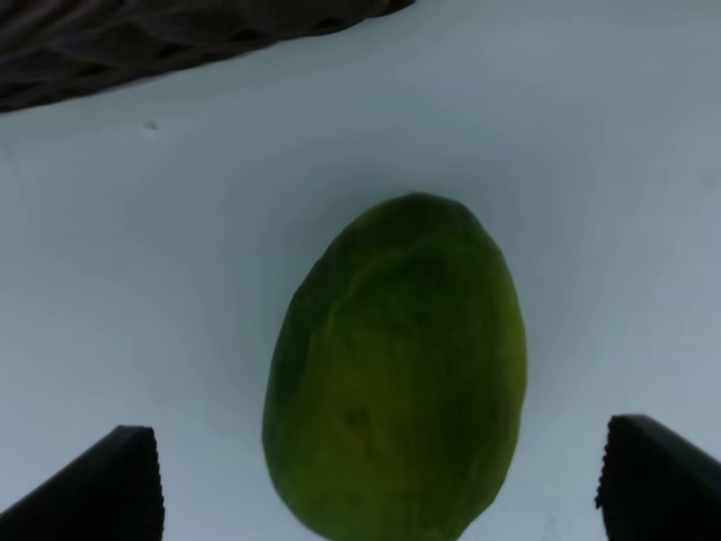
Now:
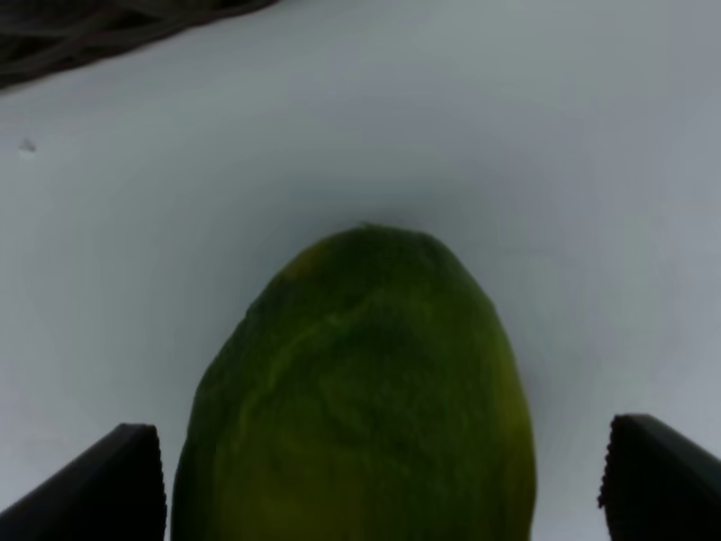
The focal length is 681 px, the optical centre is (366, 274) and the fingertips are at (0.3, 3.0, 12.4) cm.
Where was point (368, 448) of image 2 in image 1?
[414, 339]
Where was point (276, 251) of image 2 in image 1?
[338, 215]
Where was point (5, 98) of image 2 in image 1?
[132, 88]
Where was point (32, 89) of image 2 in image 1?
[157, 83]
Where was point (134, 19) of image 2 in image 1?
[246, 34]
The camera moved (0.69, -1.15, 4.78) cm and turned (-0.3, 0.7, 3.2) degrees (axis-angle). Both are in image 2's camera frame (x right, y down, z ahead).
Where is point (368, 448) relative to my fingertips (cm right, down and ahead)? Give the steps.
In image 1: (414, 339)
Lens distortion: small
Without the rotation = (414, 339) rotated by (0.3, -0.7, -3.2) degrees = (409, 333)
Shift in y = 333 - 448 = -115 px
Pixels from centre = 333 - 274 = 59 px
Depth = (focal length × move down - pixels from centre × move ahead) / shift = (681 × (-1.15) - 59 × 4.78) / (-115) = (-783.15 - 282.02) / (-115) = -1065.17 / (-115) = 9.3 cm
Right of the camera = (x - centre x) × depth / focal length = (368 - 366) × 9.3 / 681 = 0.0 cm
Down from the camera = (y - centre y) × depth / focal length = (448 - 274) × 9.3 / 681 = 2.4 cm
Offset = (right, down, depth) - fingertips = (0.0, 2.4, 9.3) - (0.3, 3.0, 12.4) = (-0.3, -0.6, -3.1) cm
Between the fingers? no
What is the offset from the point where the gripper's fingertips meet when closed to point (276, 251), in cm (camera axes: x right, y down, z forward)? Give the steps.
In image 1: (338, 215)
Lens distortion: small
Without the rotation = (338, 215) rotated by (0.3, -0.7, -3.2) degrees = (326, 213)
Shift in x = 326 - 276 = 50 px
Pixels from centre = 326 - 366 = -40 px
Depth = (focal length × move right - pixels from centre × move ahead) / shift = (681 × 0.69 - (-40) × 4.78) / 50 = (469.89 - (-191.2)) / 50 = 661.09 / 50 = 13.2 cm
Right of the camera = (x - centre x) × depth / focal length = (276 - 366) × 13.2 / 681 = -1.7 cm
Down from the camera = (y - centre y) × depth / focal length = (251 - 274) × 13.2 / 681 = -0.4 cm
Offset = (right, down, depth) - fingertips = (-1.7, -0.4, 13.2) - (0.3, 3.0, 12.4) = (-2.0, -3.4, 0.8) cm
Between the fingers? no
